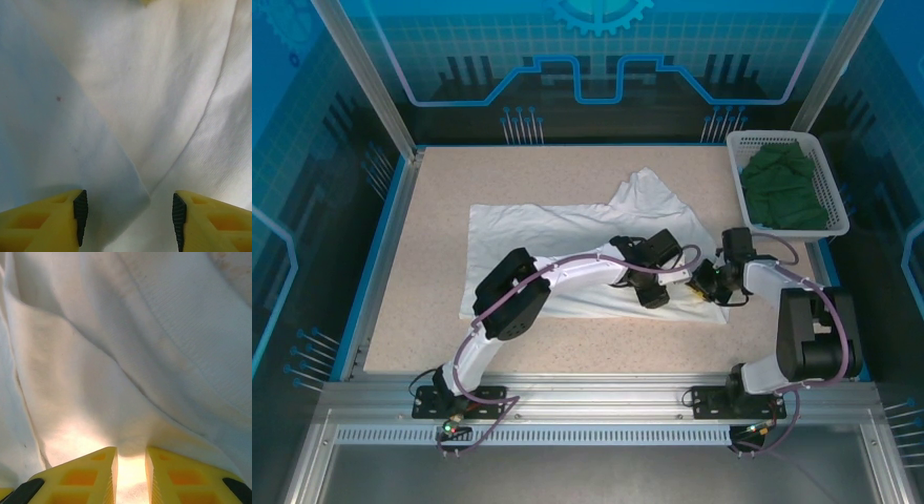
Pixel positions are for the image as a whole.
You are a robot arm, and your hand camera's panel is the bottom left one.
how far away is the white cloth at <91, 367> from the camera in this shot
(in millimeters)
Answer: 91
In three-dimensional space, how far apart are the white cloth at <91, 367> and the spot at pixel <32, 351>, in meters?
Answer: 0.032
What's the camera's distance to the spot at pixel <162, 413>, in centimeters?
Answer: 7.9
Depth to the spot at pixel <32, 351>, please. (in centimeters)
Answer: 9.9
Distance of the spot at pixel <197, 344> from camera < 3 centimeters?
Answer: Nope.
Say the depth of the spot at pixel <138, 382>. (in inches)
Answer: 3.2
